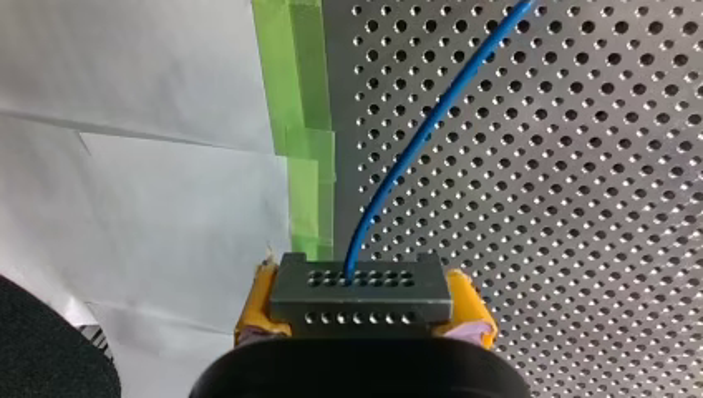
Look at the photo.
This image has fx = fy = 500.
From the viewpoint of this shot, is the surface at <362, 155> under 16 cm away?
no
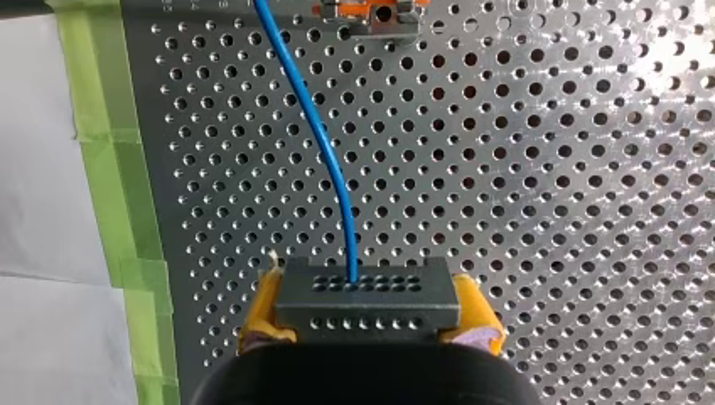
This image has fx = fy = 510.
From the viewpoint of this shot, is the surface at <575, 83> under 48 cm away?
yes
